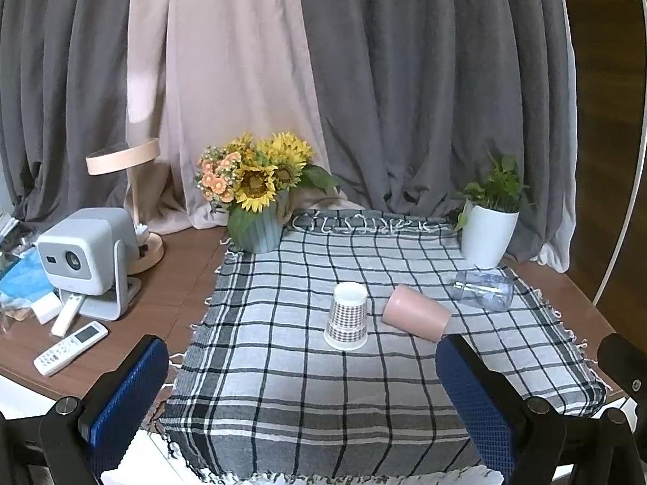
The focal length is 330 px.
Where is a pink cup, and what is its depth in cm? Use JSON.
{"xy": [415, 314], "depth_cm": 49.3}
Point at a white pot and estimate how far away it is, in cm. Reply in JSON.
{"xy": [486, 235], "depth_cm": 66.3}
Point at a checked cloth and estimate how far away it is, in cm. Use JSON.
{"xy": [266, 400], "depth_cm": 40.8}
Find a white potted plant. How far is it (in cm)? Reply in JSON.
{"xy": [491, 207], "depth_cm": 65.9}
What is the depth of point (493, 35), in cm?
54.8
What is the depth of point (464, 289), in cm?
56.6
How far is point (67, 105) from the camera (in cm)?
64.7
